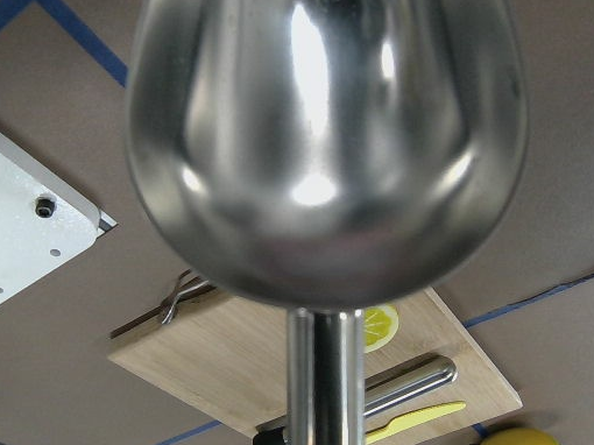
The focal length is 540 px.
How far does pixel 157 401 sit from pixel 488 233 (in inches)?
18.51

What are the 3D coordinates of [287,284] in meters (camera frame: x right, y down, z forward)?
(-0.002, 0.011, 0.096)

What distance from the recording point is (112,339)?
0.433 metres

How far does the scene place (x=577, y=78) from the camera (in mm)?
306

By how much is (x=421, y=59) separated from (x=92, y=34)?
0.223m

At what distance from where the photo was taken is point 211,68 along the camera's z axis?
8.8cm

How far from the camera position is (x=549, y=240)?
1.307 feet

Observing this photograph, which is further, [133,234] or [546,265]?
[546,265]

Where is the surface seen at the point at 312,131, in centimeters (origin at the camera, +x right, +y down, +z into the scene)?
(0.2, -1.4, 8.5)

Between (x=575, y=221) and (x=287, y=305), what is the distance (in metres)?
0.348

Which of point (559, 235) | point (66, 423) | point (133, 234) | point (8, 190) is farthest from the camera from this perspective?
point (66, 423)

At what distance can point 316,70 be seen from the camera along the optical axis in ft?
0.273

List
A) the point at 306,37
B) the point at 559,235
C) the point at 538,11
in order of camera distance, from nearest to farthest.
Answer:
the point at 306,37, the point at 538,11, the point at 559,235

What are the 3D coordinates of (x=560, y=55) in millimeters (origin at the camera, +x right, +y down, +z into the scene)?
(141, -90, 295)

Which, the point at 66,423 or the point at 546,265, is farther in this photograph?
the point at 66,423

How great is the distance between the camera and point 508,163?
99mm

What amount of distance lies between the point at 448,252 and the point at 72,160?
27.0 centimetres

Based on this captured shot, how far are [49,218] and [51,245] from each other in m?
0.024

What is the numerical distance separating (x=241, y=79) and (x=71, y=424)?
539 mm

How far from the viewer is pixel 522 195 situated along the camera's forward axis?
364 mm

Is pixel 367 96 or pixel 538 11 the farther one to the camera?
pixel 538 11

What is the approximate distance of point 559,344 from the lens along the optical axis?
49.9 centimetres

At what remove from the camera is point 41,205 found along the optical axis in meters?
0.311
